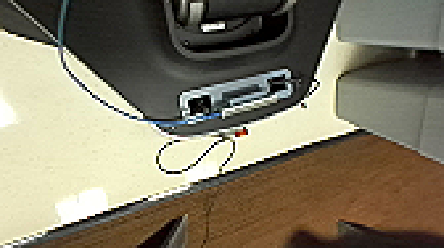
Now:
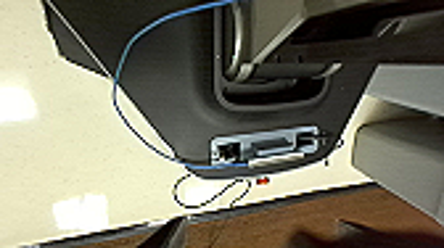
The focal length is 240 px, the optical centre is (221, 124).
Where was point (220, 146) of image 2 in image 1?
[190, 101]
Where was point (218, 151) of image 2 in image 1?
[188, 107]
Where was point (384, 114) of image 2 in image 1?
[363, 59]
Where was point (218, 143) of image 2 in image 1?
[187, 98]
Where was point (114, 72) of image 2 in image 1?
[56, 32]
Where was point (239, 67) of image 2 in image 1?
[189, 6]
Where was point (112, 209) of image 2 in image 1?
[104, 193]
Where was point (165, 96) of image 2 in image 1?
[119, 52]
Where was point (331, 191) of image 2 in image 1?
[319, 144]
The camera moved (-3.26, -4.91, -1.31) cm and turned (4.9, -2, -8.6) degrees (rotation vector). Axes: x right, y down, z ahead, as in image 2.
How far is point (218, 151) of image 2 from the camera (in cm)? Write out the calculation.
Same point in image 1: (188, 107)
Lens distortion: small
Without the rotation = (188, 107) rotated by (-4.9, 2, 8.6) degrees = (198, 123)
Disparity in y = 123 − 151 = -28 px
Pixels from centre = 123 − 124 = -1 px
Depth = (focal length × move down − pixels from centre × move ahead) / disparity = (240 × (-4.91) − (-1) × (-1.31)) / (-28) = (-1178.4 − 1.31) / (-28) = -1179.71 / (-28) = 42.1 cm
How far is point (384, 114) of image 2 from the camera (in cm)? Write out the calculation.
Same point in image 1: (363, 59)
Lens distortion: small
Without the rotation = (363, 59) rotated by (-4.9, 2, 8.6) degrees = (379, 102)
Disparity in y = 102 − 114 = -12 px
Pixels from centre = 102 − 124 = -22 px
Depth = (focal length × move down − pixels from centre × move ahead) / disparity = (240 × (-4.91) − (-22) × (-1.31)) / (-12) = (-1178.4 − 28.82) / (-12) = -1207.22 / (-12) = 100.6 cm
